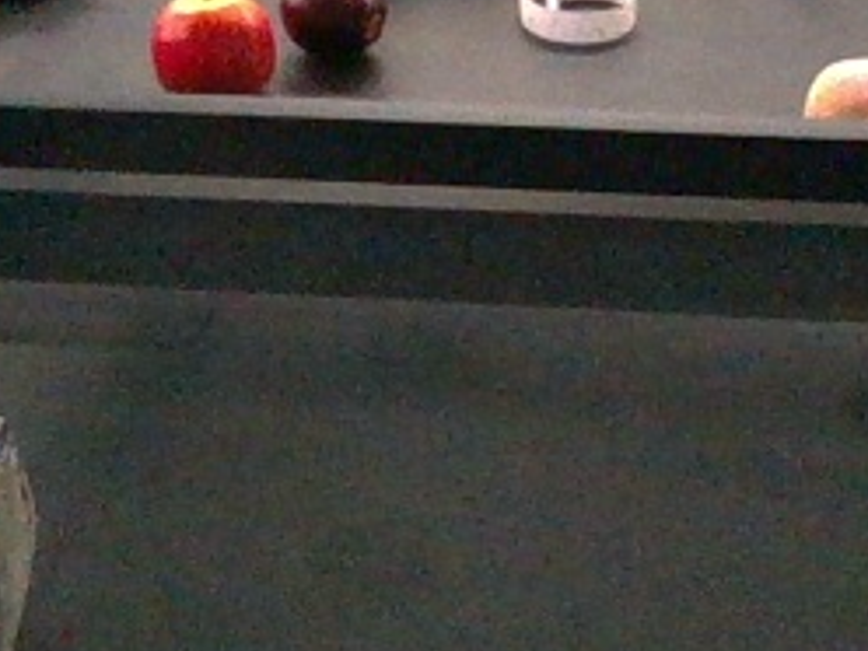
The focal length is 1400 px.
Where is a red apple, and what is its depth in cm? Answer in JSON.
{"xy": [215, 40], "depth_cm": 103.0}
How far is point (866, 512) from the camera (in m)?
0.684
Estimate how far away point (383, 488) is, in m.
0.705
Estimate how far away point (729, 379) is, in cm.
77.0
